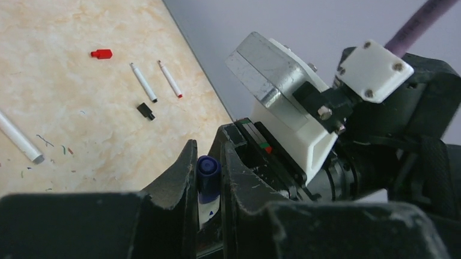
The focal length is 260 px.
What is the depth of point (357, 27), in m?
0.48
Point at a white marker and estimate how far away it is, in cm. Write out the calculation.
Pixel: (143, 82)
Edge pixels: (131, 62), (155, 102)
Span in the image = √((155 - 131)² + (102 - 62)²) = 47 px
Actual span ≈ 8.6 cm
Depth = focal length · actual span / span in the image = 260 · 8.6 / 47 = 47.6 cm
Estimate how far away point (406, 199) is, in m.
0.17
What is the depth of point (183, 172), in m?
0.10
